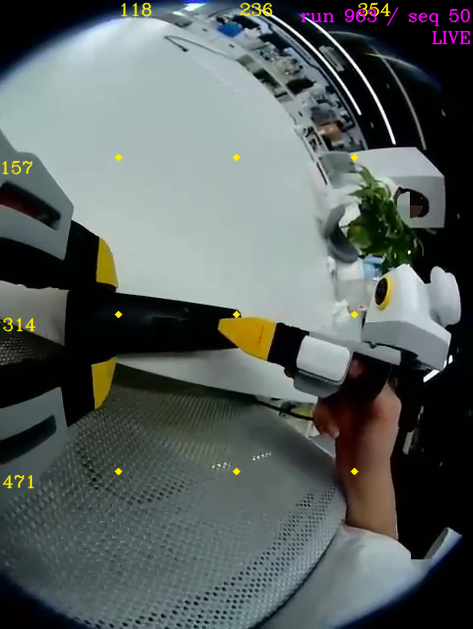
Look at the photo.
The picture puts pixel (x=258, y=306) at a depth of 24.5 cm.
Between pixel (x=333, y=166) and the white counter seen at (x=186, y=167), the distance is 288.3 cm.
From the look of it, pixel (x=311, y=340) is 14.3 cm from the camera.
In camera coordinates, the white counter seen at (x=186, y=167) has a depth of 16.6 cm.
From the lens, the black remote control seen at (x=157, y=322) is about 12.9 cm away.
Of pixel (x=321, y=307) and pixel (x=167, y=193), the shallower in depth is pixel (x=167, y=193).
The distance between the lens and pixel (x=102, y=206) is 11.4 cm.
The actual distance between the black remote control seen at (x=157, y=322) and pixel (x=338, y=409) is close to 16.2 cm.
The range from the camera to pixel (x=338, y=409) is 14.7 cm.
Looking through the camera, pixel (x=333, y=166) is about 176.1 cm away.
